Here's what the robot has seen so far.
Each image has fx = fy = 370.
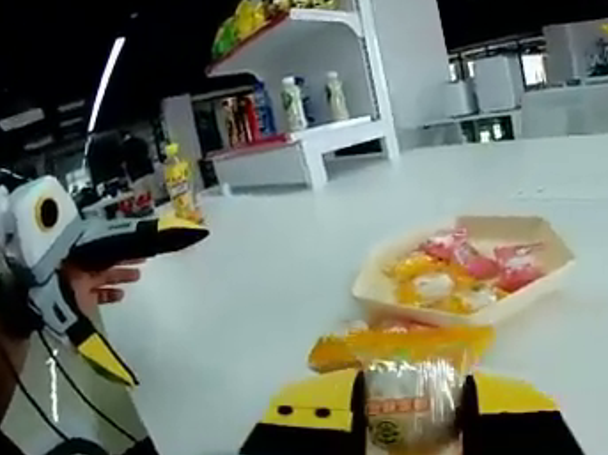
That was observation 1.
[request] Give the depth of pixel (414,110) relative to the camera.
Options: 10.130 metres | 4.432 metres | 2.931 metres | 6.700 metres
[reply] 2.931 metres
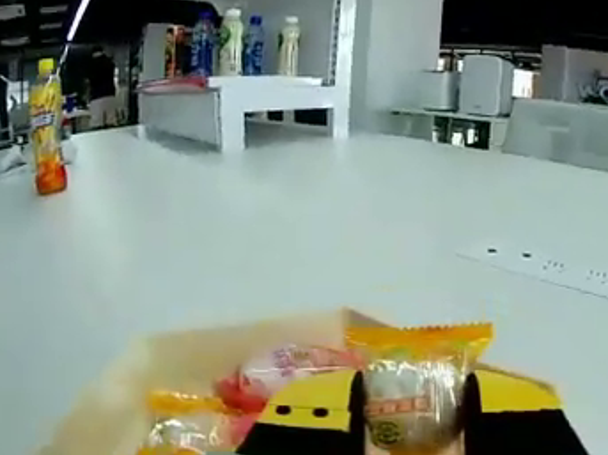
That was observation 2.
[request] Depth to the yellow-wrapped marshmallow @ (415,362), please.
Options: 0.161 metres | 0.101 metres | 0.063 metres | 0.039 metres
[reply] 0.101 metres
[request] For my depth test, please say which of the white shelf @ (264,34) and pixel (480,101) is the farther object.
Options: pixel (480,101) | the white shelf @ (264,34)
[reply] pixel (480,101)
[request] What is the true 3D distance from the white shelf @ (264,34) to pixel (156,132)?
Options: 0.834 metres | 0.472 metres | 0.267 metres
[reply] 0.472 metres
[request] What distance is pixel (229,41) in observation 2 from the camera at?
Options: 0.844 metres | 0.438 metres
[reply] 0.844 metres
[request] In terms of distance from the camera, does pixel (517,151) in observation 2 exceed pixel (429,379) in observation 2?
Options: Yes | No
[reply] Yes
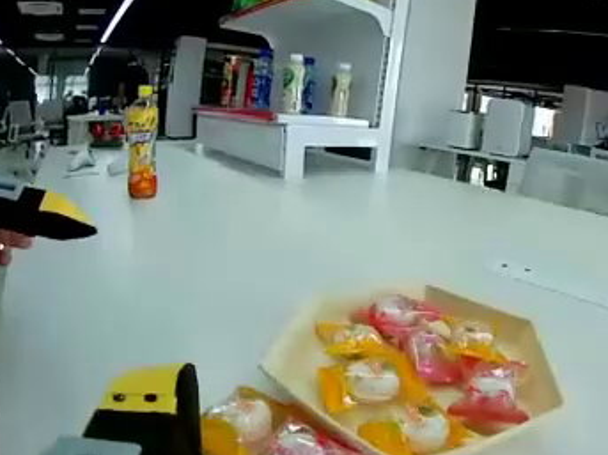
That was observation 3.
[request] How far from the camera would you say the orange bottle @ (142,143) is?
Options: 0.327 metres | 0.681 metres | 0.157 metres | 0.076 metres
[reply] 0.681 metres
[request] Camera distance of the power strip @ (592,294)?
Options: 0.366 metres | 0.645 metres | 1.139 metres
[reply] 0.366 metres
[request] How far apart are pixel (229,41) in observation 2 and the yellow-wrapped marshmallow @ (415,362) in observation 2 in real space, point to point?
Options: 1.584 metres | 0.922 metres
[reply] 0.922 metres
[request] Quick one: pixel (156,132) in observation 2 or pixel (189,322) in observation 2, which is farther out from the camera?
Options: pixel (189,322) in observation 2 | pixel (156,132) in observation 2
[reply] pixel (156,132) in observation 2
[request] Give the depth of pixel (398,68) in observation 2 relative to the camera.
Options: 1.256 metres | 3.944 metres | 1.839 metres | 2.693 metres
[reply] 2.693 metres
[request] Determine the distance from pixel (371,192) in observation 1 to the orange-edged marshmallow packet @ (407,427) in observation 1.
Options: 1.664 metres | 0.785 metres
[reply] 0.785 metres
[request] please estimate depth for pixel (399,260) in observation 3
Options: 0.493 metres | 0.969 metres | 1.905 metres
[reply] 0.493 metres
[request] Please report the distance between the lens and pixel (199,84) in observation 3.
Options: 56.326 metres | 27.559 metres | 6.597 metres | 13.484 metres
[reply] 6.597 metres
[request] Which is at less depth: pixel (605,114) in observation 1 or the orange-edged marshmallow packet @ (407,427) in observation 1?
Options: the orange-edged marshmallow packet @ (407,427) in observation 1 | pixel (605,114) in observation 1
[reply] the orange-edged marshmallow packet @ (407,427) in observation 1
